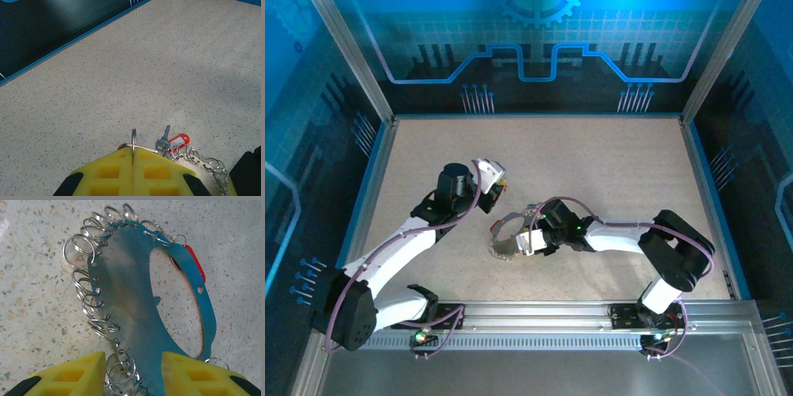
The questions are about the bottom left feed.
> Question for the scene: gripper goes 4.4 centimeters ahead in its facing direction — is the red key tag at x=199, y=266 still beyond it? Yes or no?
yes
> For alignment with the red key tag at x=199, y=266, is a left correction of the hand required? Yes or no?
no
